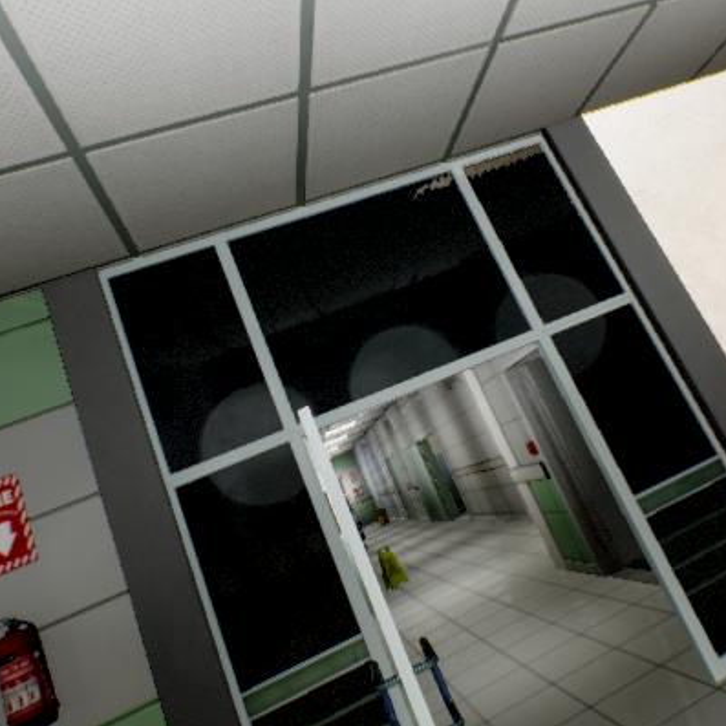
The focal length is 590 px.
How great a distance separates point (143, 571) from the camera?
295cm

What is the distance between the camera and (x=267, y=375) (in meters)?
3.29

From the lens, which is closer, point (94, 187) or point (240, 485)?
point (94, 187)

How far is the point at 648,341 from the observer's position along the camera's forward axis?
12.0 ft

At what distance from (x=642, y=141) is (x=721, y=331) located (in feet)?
4.61

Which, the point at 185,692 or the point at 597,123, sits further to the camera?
the point at 597,123

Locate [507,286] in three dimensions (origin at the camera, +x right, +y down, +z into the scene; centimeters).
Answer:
(91, -49, 363)

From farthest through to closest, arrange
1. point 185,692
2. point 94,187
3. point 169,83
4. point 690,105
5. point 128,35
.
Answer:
1. point 690,105
2. point 185,692
3. point 94,187
4. point 169,83
5. point 128,35

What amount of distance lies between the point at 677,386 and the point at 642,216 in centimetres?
113

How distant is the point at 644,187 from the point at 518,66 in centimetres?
141

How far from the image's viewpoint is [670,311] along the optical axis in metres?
3.61

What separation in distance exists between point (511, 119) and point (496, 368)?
306cm

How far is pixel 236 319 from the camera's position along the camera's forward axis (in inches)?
133

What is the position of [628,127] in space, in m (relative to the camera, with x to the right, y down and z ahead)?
(1.86, -1.66, 3.96)

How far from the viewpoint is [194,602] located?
2944 millimetres

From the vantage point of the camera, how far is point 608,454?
341 centimetres

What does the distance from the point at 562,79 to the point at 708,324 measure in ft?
5.79

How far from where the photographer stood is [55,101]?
2.06 meters

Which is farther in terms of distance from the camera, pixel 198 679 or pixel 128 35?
pixel 198 679

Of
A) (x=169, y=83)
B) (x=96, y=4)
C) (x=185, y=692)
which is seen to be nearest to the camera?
(x=96, y=4)

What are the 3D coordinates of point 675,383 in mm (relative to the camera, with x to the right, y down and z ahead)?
(1917, 108, 3598)

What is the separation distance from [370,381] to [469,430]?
824 cm

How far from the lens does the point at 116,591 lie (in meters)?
2.94
